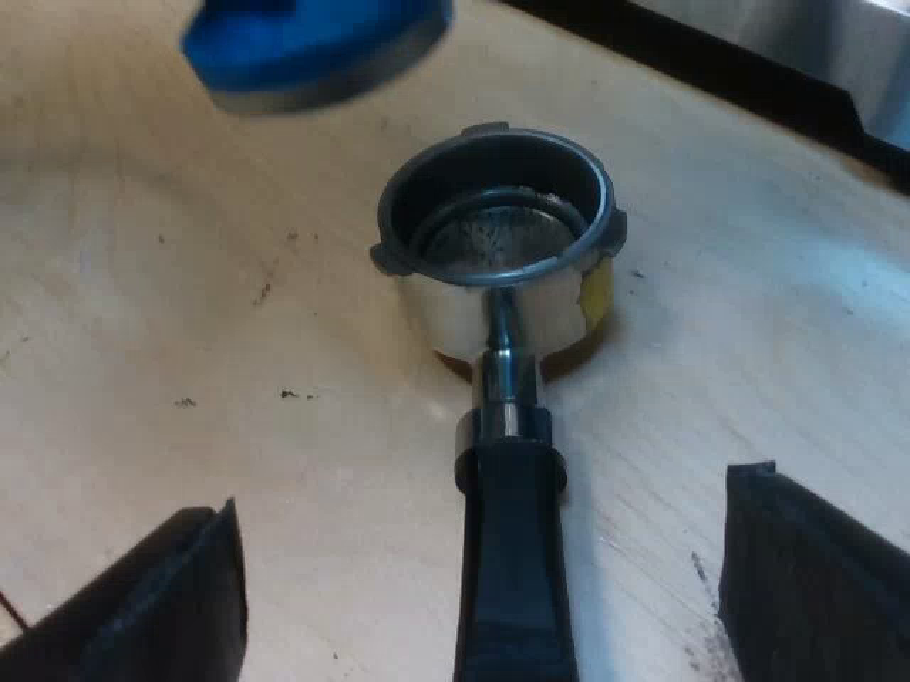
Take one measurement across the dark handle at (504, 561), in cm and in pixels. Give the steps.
Actual size ≈ 2.0 cm
Endpoints: (464, 561), (562, 561)
Size in pixels = 562 − 464 = 98 px
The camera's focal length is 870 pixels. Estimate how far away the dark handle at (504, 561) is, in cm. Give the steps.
Depth = focal length × actual size / size in pixels = 870 × 2.0 / 98 = 17.8 cm
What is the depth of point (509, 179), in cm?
24.1
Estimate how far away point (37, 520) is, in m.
0.216
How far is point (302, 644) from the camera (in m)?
0.194
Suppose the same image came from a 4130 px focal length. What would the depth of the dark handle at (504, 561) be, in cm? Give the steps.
Depth = focal length × actual size / size in pixels = 4130 × 2.0 / 98 = 84.3 cm
